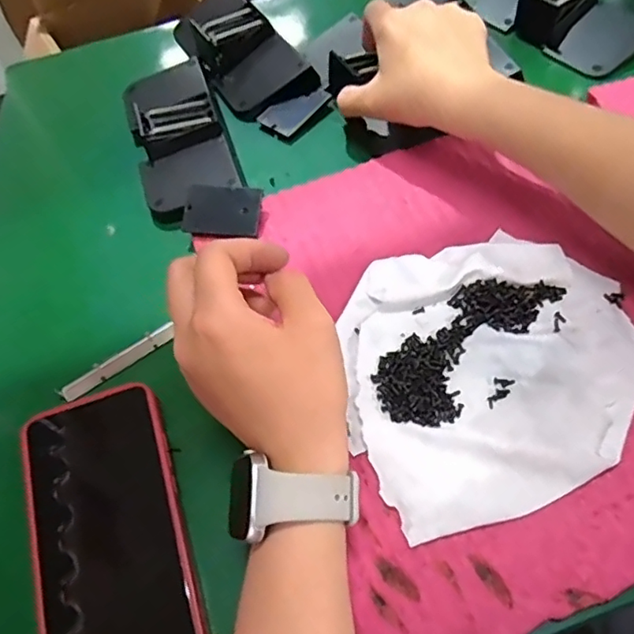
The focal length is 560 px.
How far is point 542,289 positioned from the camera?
1.147 feet

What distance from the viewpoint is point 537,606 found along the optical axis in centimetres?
25.8

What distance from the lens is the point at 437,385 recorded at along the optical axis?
0.321 meters

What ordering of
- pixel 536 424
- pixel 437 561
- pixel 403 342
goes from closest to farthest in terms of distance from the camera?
pixel 437 561 → pixel 536 424 → pixel 403 342

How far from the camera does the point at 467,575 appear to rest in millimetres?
269

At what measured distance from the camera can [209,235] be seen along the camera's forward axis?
1.354ft

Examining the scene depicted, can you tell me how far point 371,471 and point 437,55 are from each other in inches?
10.76

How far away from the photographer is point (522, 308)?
0.342 meters

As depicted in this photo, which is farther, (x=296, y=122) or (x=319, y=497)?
(x=296, y=122)

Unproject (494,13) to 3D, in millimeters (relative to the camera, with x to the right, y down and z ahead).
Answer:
(163, -274, 531)

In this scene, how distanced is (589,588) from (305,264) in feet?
0.841

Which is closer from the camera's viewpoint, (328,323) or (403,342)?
(328,323)

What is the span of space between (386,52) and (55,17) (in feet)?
2.896

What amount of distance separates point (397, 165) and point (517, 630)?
32.0 cm

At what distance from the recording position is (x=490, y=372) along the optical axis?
0.324 metres

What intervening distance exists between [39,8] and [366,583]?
1.121m

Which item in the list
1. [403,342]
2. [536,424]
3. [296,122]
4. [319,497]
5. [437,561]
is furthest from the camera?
[296,122]

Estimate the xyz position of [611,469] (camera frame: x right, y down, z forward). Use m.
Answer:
(0.159, 0.082, 0.285)

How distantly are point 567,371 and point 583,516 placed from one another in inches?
3.30

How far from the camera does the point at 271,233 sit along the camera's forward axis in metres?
0.408

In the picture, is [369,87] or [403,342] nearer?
[403,342]

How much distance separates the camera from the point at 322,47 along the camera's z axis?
532 millimetres

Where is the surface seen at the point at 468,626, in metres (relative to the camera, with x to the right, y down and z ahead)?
(0.074, 0.152, 0.257)
